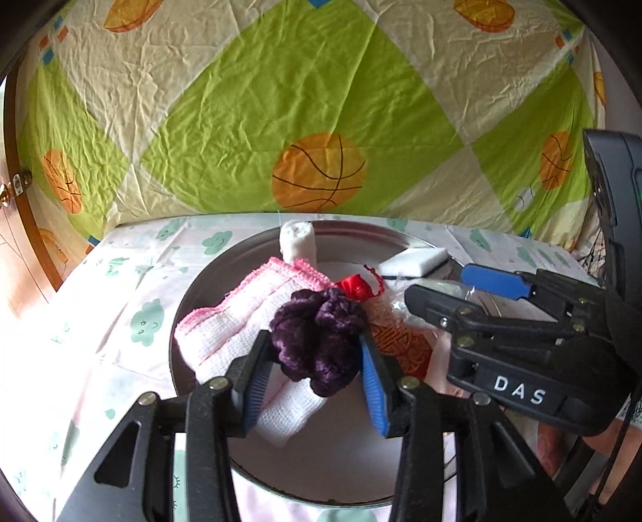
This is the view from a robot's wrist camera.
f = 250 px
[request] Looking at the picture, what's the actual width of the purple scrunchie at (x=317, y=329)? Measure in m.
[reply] 0.049 m
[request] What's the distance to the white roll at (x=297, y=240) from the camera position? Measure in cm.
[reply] 21.1 cm
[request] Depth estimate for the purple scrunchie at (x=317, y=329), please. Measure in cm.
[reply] 11.4 cm
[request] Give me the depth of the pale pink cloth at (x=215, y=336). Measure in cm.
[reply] 14.0 cm
